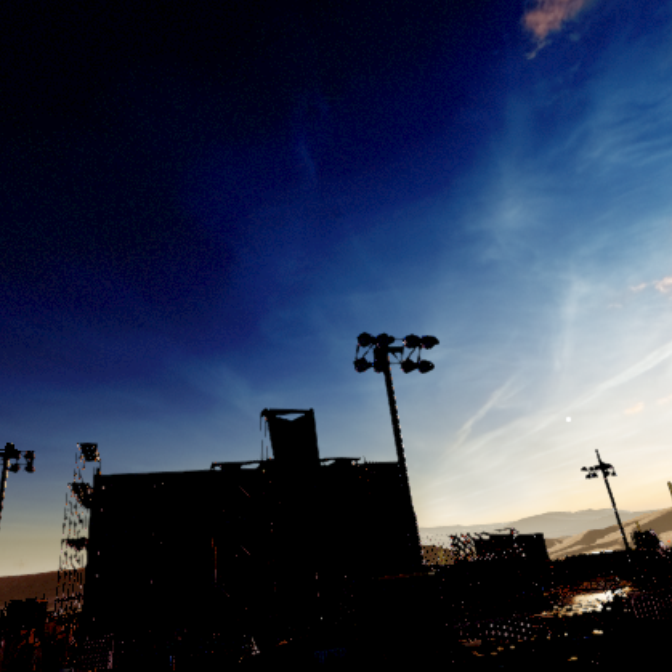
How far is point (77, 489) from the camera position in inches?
1648

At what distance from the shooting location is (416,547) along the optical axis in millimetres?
15092

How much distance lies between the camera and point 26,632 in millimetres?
28518

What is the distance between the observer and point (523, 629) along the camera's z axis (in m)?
37.1

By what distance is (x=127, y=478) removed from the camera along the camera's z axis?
3652 centimetres

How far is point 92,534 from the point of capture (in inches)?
1353

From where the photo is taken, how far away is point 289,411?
42.0 m
